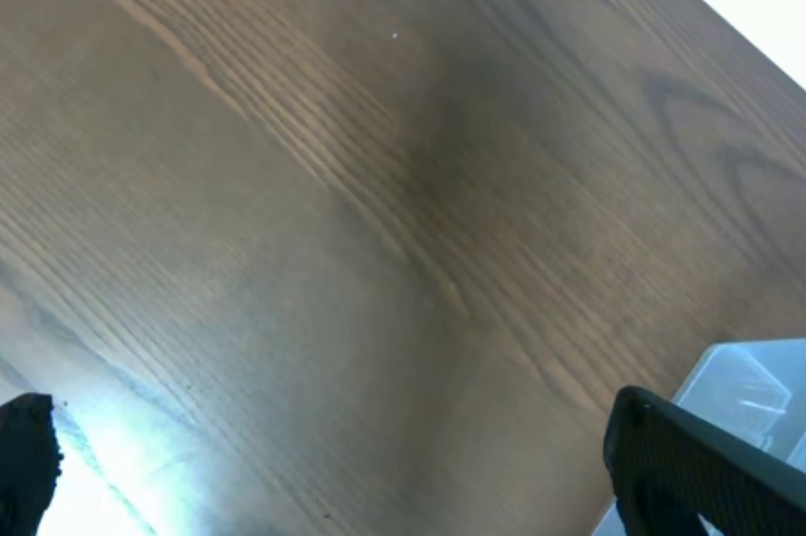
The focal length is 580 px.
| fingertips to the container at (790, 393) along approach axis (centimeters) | 20.5 |
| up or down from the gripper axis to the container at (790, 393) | down |
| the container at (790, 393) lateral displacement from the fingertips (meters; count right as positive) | 0.299 |
